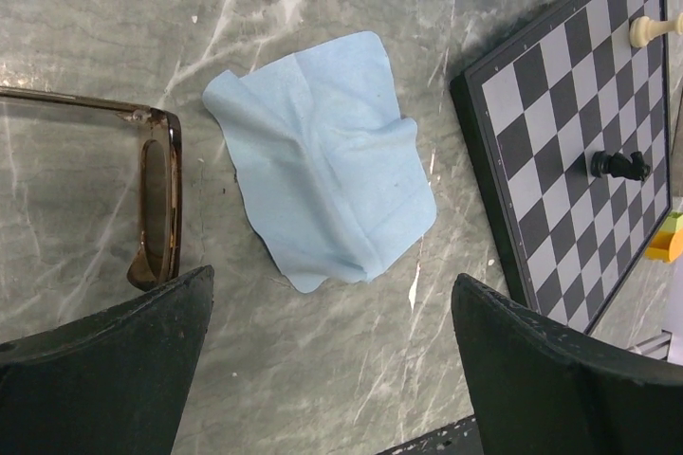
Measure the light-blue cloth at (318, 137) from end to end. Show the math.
Real size ≈ 13.1 cm
Endpoints: (287, 56), (373, 278)
Size in the image = √((373 − 287)² + (278 − 56)²) = 238 px
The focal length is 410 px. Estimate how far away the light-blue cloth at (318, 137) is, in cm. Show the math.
Distance from the camera = focal length × real size / size in the image = 410 × 13.1 / 238 = 22.6 cm
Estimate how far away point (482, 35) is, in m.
0.278
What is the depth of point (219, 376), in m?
0.202
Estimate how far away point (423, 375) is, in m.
0.300
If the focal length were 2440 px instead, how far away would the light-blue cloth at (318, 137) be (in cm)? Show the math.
Distance from the camera = focal length × real size / size in the image = 2440 × 13.1 / 238 = 134.3 cm
